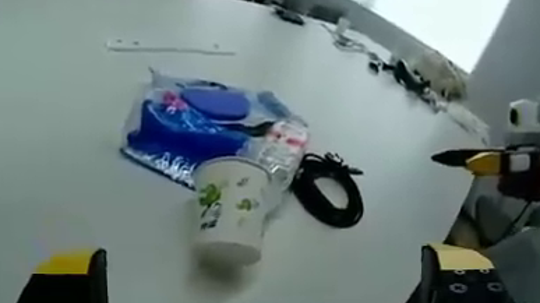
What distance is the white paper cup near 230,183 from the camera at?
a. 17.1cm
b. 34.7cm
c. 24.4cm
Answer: c. 24.4cm
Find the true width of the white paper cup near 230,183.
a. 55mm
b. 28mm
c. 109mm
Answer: a. 55mm
